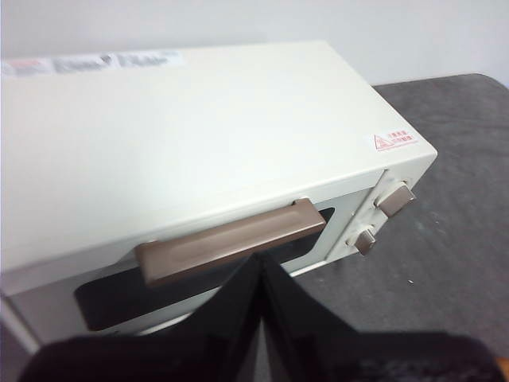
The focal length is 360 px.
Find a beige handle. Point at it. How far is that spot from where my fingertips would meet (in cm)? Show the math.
Where the fingertips would meet: at (263, 278), depth ≈ 12.3 cm
Beige handle: at (165, 262), depth ≈ 23.2 cm
Forward = object depth − fingertip depth = 23.2 − 12.3 = 10.9 cm
Right of the fingertips ≈ -6.2 cm
Down from the fingertips ≈ 1.6 cm
Straight-line distance = √(forward² + right² + down²) = √(10.9² + (-6.2)² + 1.6²) = 12.6 cm
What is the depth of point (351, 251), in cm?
45.6
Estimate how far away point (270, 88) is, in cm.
36.0
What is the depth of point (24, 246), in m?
0.21
